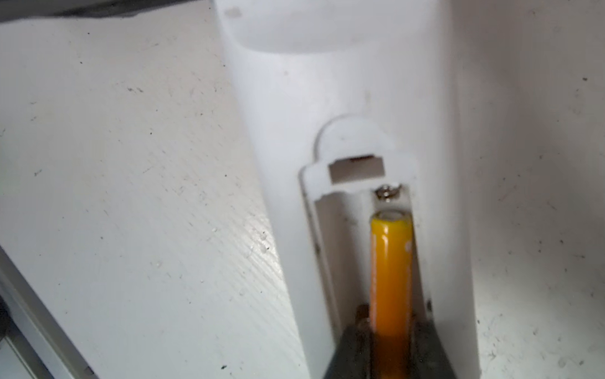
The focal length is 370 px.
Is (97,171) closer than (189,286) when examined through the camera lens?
No

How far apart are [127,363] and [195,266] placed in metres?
0.061

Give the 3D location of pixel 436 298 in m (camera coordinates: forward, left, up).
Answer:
(0.090, -0.033, -0.025)

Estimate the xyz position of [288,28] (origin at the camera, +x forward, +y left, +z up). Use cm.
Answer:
(7.2, 0.2, 2.9)

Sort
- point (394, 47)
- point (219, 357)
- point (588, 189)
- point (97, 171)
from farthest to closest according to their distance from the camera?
1. point (97, 171)
2. point (219, 357)
3. point (588, 189)
4. point (394, 47)

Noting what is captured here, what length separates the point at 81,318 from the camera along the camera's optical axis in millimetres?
254

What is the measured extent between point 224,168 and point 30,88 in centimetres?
13.9

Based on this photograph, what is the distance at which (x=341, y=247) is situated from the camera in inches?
3.74

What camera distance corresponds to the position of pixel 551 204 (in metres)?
0.161

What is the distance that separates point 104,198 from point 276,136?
0.197m

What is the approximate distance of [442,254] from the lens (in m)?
0.086

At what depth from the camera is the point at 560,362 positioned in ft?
0.534

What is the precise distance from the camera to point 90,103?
0.830ft

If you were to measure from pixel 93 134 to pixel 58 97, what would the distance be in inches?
1.34

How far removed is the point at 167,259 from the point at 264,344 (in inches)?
2.74

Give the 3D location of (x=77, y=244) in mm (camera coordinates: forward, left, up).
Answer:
(255, 122, -26)

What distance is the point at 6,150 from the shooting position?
0.274 m

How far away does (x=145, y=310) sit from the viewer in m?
0.240

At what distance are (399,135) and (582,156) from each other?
0.454 feet

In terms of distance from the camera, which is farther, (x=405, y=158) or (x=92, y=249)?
(x=92, y=249)

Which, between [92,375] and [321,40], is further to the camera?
[92,375]

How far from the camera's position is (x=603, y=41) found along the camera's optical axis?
5.85 inches

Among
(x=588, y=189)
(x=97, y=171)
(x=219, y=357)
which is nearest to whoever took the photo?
(x=588, y=189)
